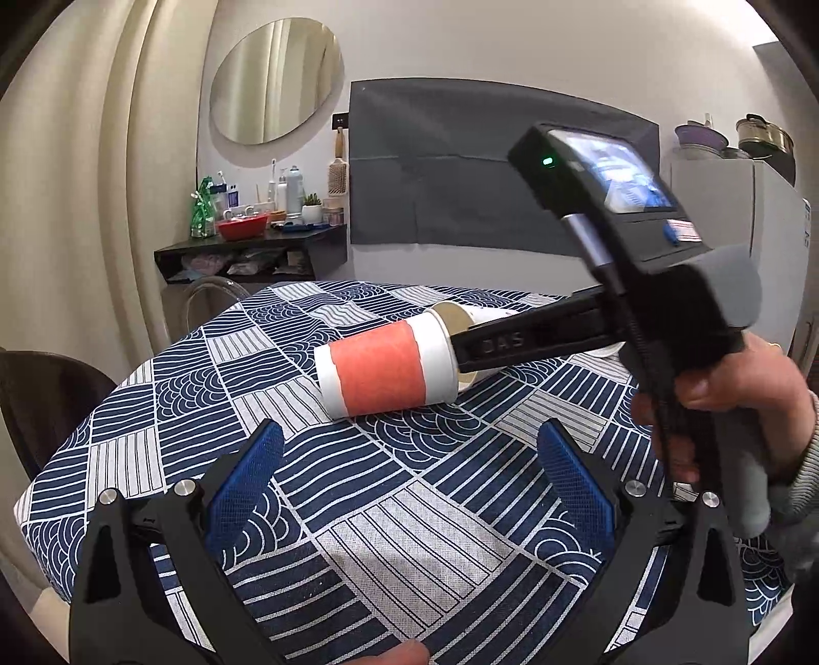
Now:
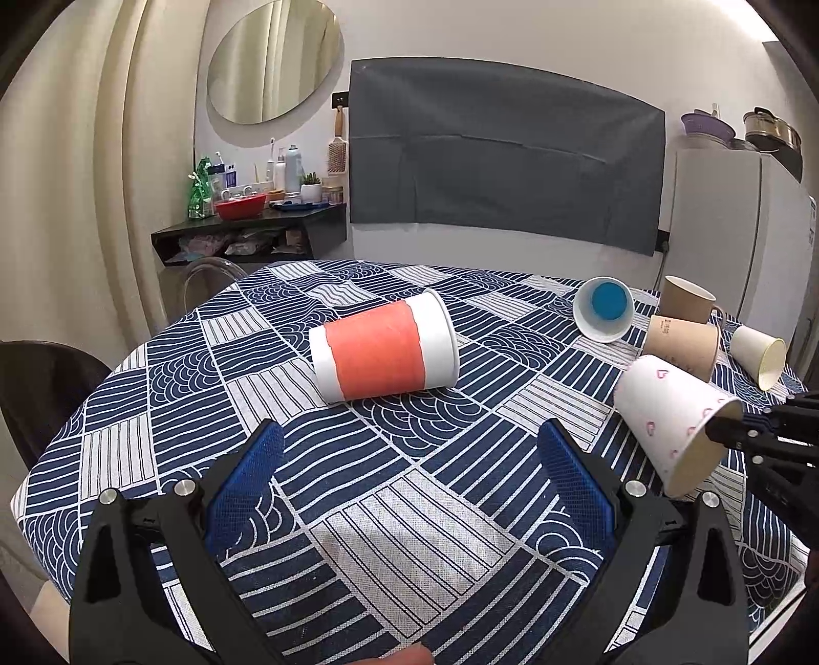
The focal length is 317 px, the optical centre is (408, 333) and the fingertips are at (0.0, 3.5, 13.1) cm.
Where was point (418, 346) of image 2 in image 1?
[418, 363]
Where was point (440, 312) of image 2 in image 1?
[440, 331]
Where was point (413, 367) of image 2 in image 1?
[414, 383]
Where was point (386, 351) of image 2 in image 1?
[388, 368]
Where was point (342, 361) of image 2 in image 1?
[346, 378]
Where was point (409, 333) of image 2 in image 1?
[410, 351]
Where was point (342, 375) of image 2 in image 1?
[345, 391]
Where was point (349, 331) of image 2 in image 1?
[352, 349]
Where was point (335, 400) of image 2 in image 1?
[339, 416]
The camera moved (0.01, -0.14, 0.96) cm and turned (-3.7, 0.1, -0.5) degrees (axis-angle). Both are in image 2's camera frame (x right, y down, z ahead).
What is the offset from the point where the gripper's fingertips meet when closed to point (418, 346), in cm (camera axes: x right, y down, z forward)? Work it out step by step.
In image 1: (418, 363)
Lens distortion: small
Corrected for the turn = (418, 363) rotated by (3.7, -0.1, 0.5) degrees = (417, 343)
Shift in y = 343 - 346 = -3 px, too small to triangulate
Estimated depth ≈ 19.6 cm
Right of the camera = (x - centre x) · depth / focal length = (418 - 408) · 19.6 / 317 = 0.6 cm
Down from the camera = (y - centre y) · depth / focal length = (346 - 333) · 19.6 / 317 = 0.8 cm
From the fingertips = (right, down, depth) - fingertips = (0.6, 0.8, 19.6) - (0.0, 3.5, 13.1) = (0.6, -2.7, 6.5) cm
Between the fingers? no
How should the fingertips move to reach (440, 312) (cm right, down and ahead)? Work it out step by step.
In image 1: (440, 331)
Lens distortion: small
Corrected for the turn = (440, 331) rotated by (3.7, -0.1, 0.5) degrees = (440, 311)
Shift in y = 311 - 312 = -1 px, too small to triangulate
Estimated depth ≈ 20.3 cm
Right of the camera = (x - centre x) · depth / focal length = (440 - 408) · 20.3 / 317 = 2.0 cm
Down from the camera = (y - centre y) · depth / focal length = (312 - 333) · 20.3 / 317 = -1.3 cm
From the fingertips = (right, down, depth) - fingertips = (2.0, -1.3, 20.3) - (0.0, 3.5, 13.1) = (2.0, -4.8, 7.2) cm
Between the fingers? no
